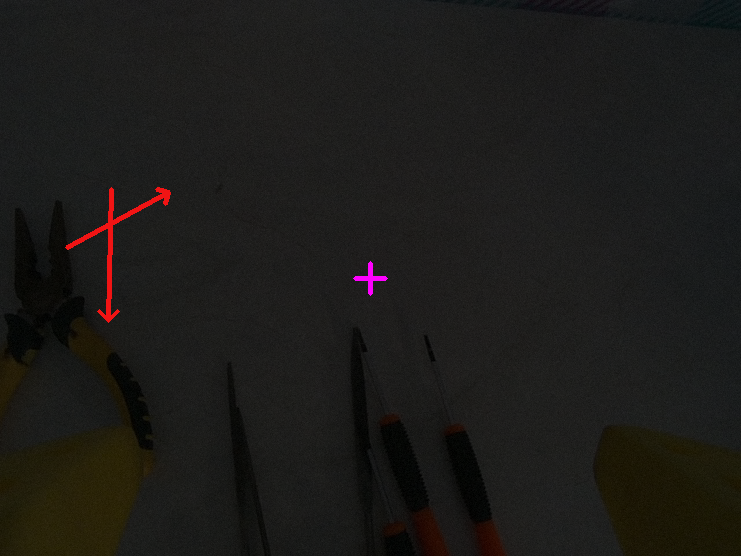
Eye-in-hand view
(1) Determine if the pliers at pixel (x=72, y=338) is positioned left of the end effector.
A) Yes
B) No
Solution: A) Yes
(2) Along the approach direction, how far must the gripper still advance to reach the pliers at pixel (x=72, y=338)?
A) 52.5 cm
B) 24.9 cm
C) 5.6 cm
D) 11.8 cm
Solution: D) 11.8 cm
